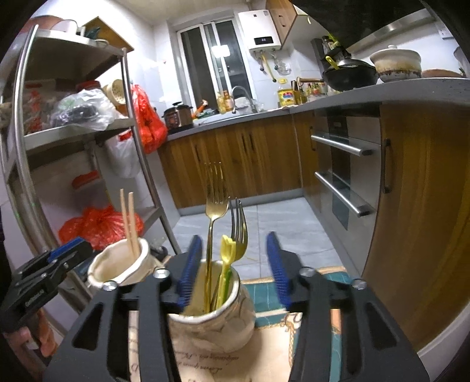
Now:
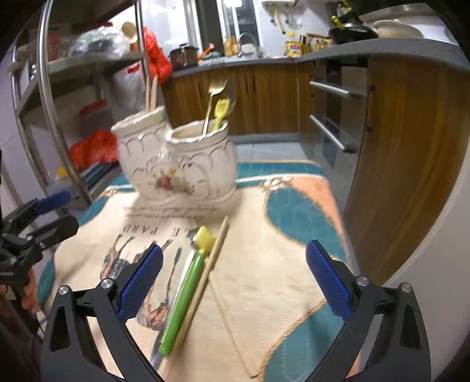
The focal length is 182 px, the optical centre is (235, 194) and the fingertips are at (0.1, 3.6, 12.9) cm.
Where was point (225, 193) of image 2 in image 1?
[243, 343]
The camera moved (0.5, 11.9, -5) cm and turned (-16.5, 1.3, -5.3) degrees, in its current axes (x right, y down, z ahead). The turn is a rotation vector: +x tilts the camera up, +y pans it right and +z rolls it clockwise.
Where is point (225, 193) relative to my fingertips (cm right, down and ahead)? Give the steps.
Match in image 1: (243, 343)
Lens distortion: too large to triangulate
Depth by eye ≈ 24.5 cm
Right of the camera = (x - centre x) · depth / focal length = (225 - 235) · 24.5 / 182 = -1.3 cm
Down from the camera = (y - centre y) · depth / focal length = (193 - 194) · 24.5 / 182 = -0.1 cm
Offset = (right, down, depth) - fingertips = (-1.3, -0.1, 24.5) - (0.1, 3.6, 12.9) = (-1.4, -3.7, 11.6) cm
If I closed now, would that point be between the fingertips? no
